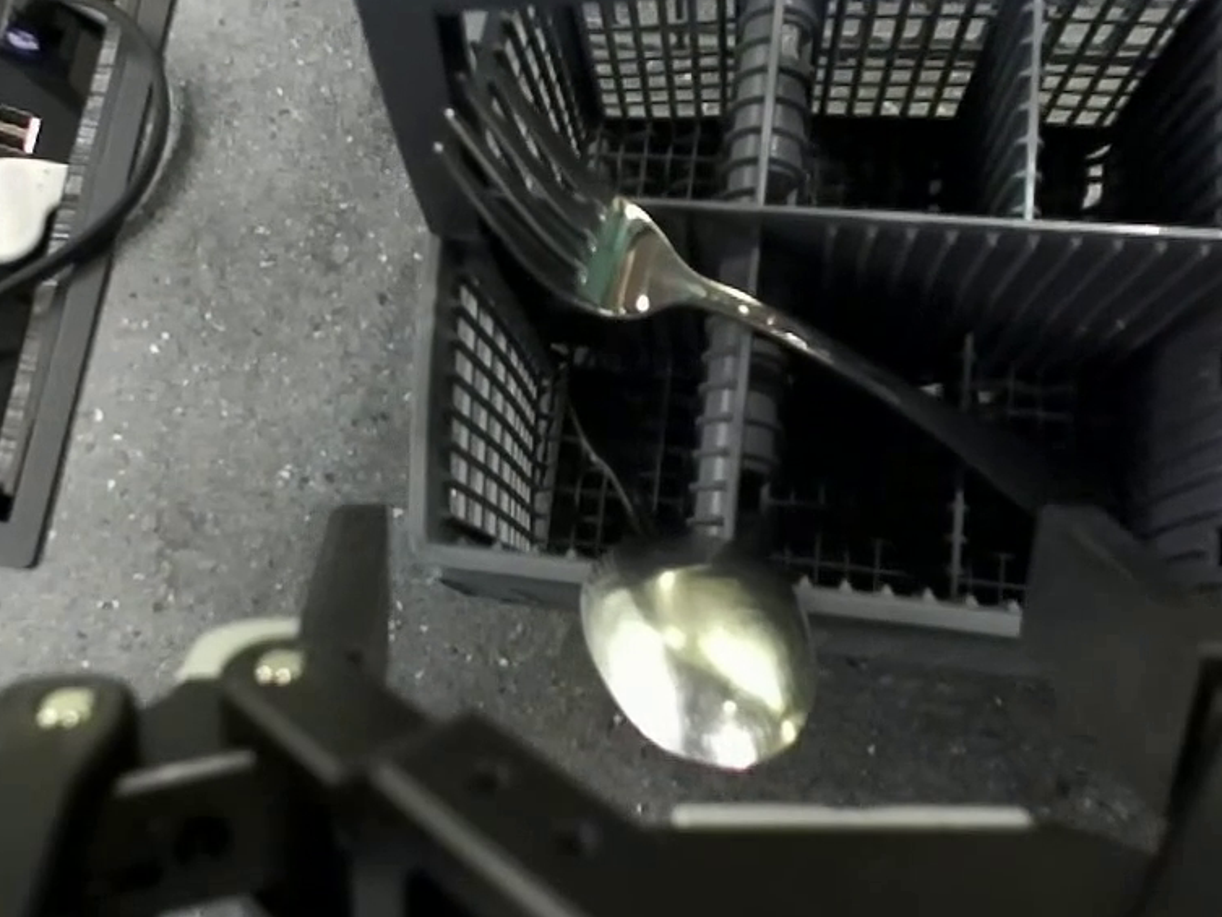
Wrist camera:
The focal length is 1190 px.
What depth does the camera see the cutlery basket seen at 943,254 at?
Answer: Around 23.1 centimeters
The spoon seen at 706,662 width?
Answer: Around 3.8 centimeters
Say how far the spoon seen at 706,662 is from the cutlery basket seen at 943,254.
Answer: Around 9.6 centimeters
